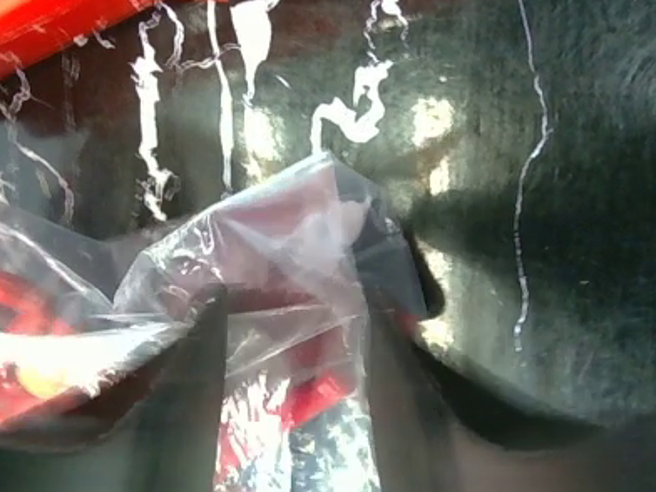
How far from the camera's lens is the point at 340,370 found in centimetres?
19.4

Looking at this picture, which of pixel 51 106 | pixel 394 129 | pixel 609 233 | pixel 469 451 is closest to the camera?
pixel 469 451

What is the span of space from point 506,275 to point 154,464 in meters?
0.115

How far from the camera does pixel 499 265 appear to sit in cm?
16.8

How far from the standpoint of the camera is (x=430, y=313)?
182 millimetres

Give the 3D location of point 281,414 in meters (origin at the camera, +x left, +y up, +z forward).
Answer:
(0.014, -0.052, 0.204)

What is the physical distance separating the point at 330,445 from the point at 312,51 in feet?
0.396

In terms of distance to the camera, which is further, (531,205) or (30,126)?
(30,126)

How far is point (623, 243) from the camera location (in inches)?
5.95

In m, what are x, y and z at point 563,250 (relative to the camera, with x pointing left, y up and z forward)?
(-0.056, -0.001, 0.159)

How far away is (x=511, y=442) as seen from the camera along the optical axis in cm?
6.6

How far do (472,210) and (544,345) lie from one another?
3.8 cm

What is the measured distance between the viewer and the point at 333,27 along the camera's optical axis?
177 mm

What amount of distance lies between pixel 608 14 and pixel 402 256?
77mm

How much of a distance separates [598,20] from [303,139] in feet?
0.274

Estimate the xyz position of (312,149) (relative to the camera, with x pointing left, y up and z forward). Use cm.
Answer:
(0.5, 2.8, 18.9)

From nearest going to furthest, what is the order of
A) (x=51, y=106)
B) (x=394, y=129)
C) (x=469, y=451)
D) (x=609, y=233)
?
(x=469, y=451)
(x=609, y=233)
(x=394, y=129)
(x=51, y=106)

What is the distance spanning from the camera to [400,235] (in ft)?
0.593

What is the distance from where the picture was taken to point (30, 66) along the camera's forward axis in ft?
0.818

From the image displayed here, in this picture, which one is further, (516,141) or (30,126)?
(30,126)

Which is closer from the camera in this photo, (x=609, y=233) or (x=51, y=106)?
(x=609, y=233)

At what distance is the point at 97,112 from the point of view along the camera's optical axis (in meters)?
0.235

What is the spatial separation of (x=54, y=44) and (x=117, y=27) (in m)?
0.023
